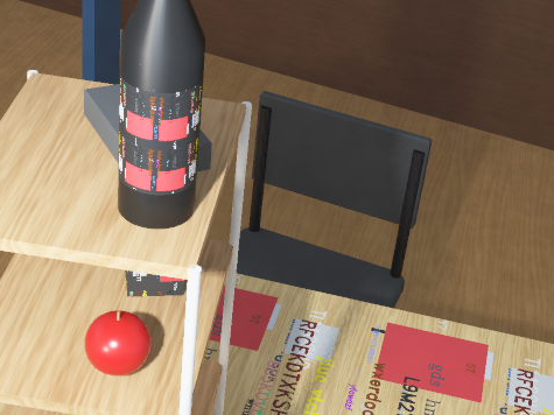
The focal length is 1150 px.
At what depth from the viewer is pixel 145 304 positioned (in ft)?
4.353

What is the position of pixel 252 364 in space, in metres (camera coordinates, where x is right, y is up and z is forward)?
(-0.040, -0.255, 1.871)

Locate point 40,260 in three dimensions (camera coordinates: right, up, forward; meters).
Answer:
(-0.283, -0.063, 1.375)

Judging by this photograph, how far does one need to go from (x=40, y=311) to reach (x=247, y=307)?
0.724 m

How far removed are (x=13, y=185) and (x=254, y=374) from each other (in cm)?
79.3

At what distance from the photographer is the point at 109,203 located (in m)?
1.139

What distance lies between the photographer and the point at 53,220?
1.107m

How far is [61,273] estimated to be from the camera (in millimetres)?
1359

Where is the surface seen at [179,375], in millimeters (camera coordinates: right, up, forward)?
(-105, -181, 1236)

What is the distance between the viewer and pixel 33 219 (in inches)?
43.51

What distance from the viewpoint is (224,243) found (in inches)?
56.65

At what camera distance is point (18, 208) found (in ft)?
3.669

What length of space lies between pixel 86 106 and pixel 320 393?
0.754 meters

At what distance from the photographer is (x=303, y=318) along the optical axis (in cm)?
197.7

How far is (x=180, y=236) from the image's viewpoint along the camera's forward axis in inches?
43.54
